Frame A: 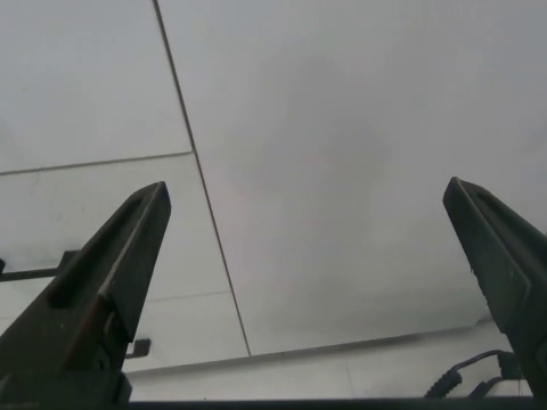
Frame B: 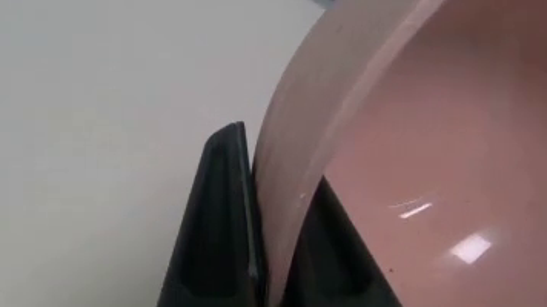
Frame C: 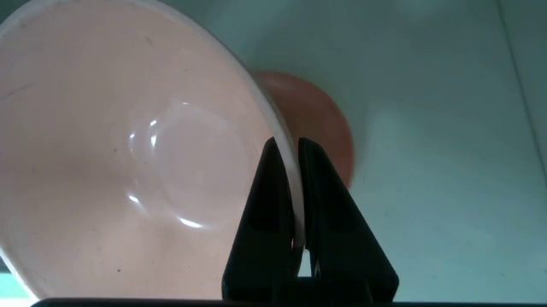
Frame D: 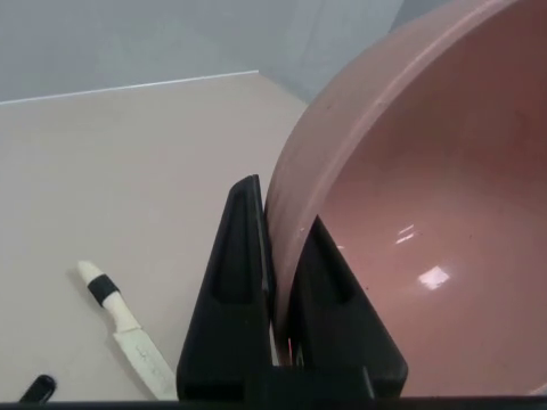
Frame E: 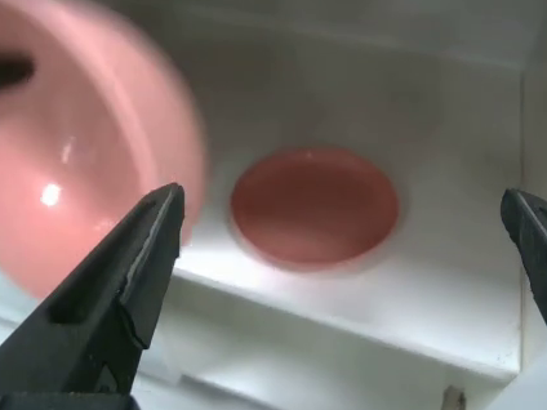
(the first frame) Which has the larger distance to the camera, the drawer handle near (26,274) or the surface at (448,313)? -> Ranking the drawer handle near (26,274) and the surface at (448,313) by depth, the farther comes out as the surface at (448,313).
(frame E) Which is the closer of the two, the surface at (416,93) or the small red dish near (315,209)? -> Of the surface at (416,93) and the small red dish near (315,209), the shallower in depth is the small red dish near (315,209).
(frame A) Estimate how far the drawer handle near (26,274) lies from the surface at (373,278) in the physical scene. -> Between the surface at (373,278) and the drawer handle near (26,274), the distance is 39.0 centimeters.
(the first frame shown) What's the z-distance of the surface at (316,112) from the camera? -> From the lens, the surface at (316,112) is about 28.0 centimeters away.
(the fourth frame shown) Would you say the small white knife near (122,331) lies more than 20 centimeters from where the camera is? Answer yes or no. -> yes
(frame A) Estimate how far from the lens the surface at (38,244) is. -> From the look of it, the surface at (38,244) is 36.4 centimeters from the camera.
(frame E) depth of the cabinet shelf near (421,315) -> In camera coordinates, the cabinet shelf near (421,315) has a depth of 37.6 centimeters.
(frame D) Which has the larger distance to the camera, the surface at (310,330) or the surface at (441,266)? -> Seen from the camera, of the surface at (310,330) and the surface at (441,266) the further one is the surface at (441,266).
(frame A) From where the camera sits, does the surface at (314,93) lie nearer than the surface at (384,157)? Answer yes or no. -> yes
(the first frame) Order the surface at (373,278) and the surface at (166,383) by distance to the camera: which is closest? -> The surface at (373,278) and the surface at (166,383) differ in depth, and the closer of them is the surface at (373,278).
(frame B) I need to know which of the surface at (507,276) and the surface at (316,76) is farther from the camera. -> Between the surface at (507,276) and the surface at (316,76), the object deeper in the scene is the surface at (507,276).
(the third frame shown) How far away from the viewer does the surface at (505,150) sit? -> Seen from the camera, the surface at (505,150) lies at a depth of 21.8 centimeters.
